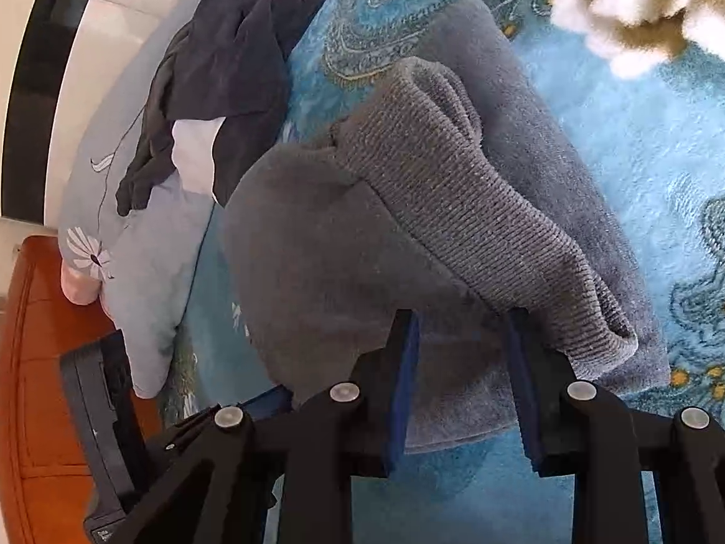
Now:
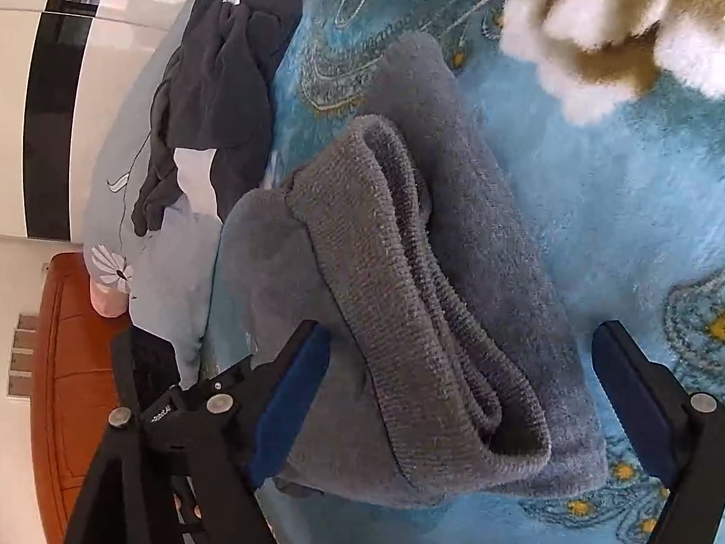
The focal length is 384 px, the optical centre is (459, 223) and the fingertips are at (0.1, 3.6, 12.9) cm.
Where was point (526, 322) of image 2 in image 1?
[595, 229]
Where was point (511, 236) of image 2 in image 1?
[574, 160]
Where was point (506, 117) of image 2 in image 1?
[558, 74]
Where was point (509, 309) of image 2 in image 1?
[579, 218]
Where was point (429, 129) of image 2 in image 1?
[490, 75]
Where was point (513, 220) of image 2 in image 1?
[573, 148]
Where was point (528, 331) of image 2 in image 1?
[597, 237]
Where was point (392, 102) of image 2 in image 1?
[450, 52]
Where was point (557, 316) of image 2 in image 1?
[615, 226]
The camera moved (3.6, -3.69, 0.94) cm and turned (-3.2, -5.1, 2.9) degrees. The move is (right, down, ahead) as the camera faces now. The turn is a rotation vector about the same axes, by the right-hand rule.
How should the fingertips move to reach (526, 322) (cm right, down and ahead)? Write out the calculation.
Same point in image 1: (595, 229)
Lens distortion: small
Corrected for the turn = (595, 229) rotated by (3.2, 5.1, -2.9) degrees = (635, 199)
Shift in y = 199 − 322 = -123 px
Pixels from centre = 199 − 223 = -24 px
Depth = (focal length × move down − pixels from centre × move ahead) ÷ shift = (384 × (-3.69) − (-24) × 0.94) ÷ (-123) = (-1416.96 − (-22.56)) ÷ (-123) = -1394.4 ÷ (-123) = 11.3 cm
Right of the camera = (x − centre x) × depth ÷ focal length = (526 − 459) × 11.3 ÷ 384 = 2.0 cm
Down from the camera = (y − centre y) × depth ÷ focal length = (322 − 223) × 11.3 ÷ 384 = 2.9 cm
Offset = (right, down, depth) − fingertips = (2.0, 2.9, 11.3) − (0.1, 3.6, 12.9) = (1.9, -0.7, -1.6) cm
Between the fingers? yes
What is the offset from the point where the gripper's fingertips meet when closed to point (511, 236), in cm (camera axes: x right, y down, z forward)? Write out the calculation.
Same point in image 1: (574, 160)
Lens distortion: small
Corrected for the turn = (574, 160) rotated by (3.2, 5.1, -2.9) degrees = (610, 128)
Shift in y = 128 − 236 = -108 px
Pixels from centre = 128 − 223 = -95 px
Depth = (focal length × move down − pixels from centre × move ahead) ÷ shift = (384 × (-3.69) − (-95) × 0.94) ÷ (-108) = (-1416.96 − (-89.3)) ÷ (-108) = -1327.66 ÷ (-108) = 12.3 cm
Right of the camera = (x − centre x) × depth ÷ focal length = (511 − 459) × 12.3 ÷ 384 = 1.7 cm
Down from the camera = (y − centre y) × depth ÷ focal length = (236 − 223) × 12.3 ÷ 384 = 0.4 cm
Offset = (right, down, depth) − fingertips = (1.7, 0.4, 12.3) − (0.1, 3.6, 12.9) = (1.6, -3.2, -0.6) cm
Between the fingers? no
